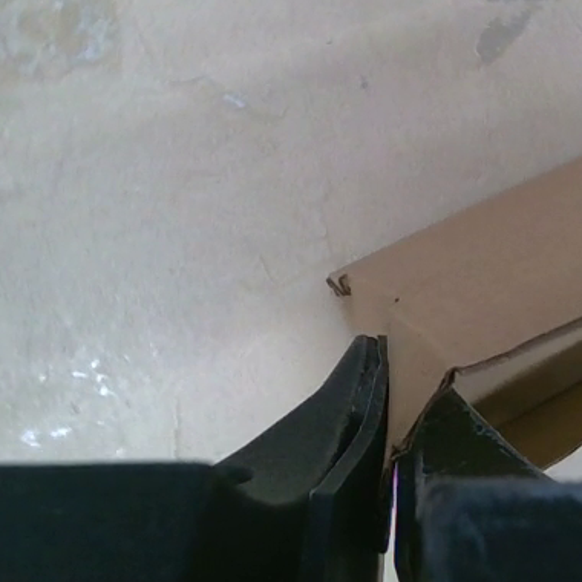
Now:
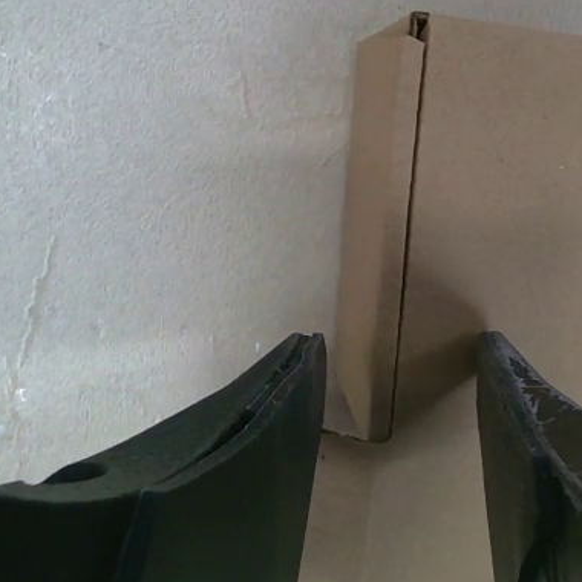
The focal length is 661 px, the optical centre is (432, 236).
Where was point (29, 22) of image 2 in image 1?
[127, 272]
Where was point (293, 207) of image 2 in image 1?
[320, 329]
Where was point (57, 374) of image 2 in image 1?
hidden
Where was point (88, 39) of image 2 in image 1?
[163, 269]
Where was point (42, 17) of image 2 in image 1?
[133, 267]
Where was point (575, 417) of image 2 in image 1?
on the gripper
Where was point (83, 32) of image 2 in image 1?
[159, 267]
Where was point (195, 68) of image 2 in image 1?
[230, 263]
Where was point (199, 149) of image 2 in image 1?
[249, 312]
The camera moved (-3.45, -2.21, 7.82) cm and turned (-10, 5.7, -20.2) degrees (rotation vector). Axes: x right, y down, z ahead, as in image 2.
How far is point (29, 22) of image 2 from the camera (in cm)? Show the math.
Same point in image 1: (127, 272)
Lens distortion: small
Without the rotation = (127, 272) rotated by (10, -5.7, 20.2) degrees = (65, 29)
Shift in x = 65 − 29 = 36 px
Pixels from centre = 65 − 432 = -367 px
Depth = (focal length × move right − pixels from centre × move ahead) / shift = (661 × (-3.45) − (-367) × 7.82) / 36 = (-2280.45 − (-2869.94)) / 36 = 589.49 / 36 = 16.4 cm
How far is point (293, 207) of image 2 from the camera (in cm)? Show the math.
Same point in image 1: (320, 329)
Lens distortion: small
Without the rotation = (320, 329) rotated by (10, -5.7, 20.2) degrees = (247, 159)
Shift in y = 159 − 207 = -48 px
Pixels from centre = 159 − 236 = -77 px
Depth = (focal length × move down − pixels from centre × move ahead) / shift = (661 × (-2.21) − (-77) × 7.82) / (-48) = (-1460.81 − (-602.14)) / (-48) = -858.67 / (-48) = 17.9 cm
